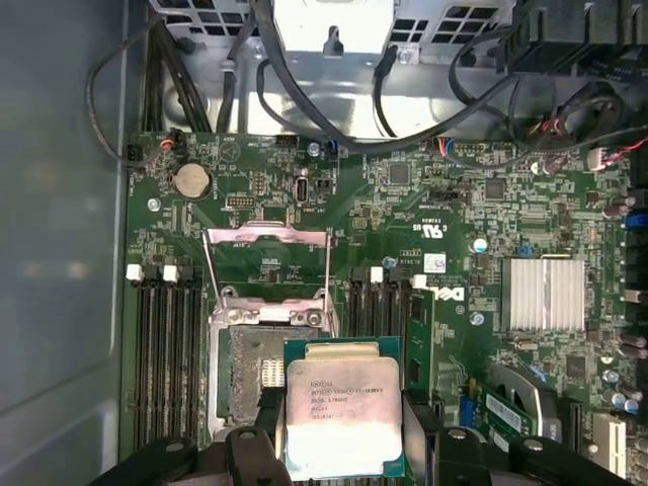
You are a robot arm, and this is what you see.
how far away is the spot at pixel (346, 327) from the camera in this shot
(in centimetres) Tell me briefly.

23.7 centimeters from the camera.

Verify: the spot at pixel (17, 344) has smaller depth from the camera than the spot at pixel (200, 265).

Yep.

From this vantage point, how far off is the spot at pixel (605, 431) (centimetres)? Tell me briefly.

Approximately 23.2 centimeters.

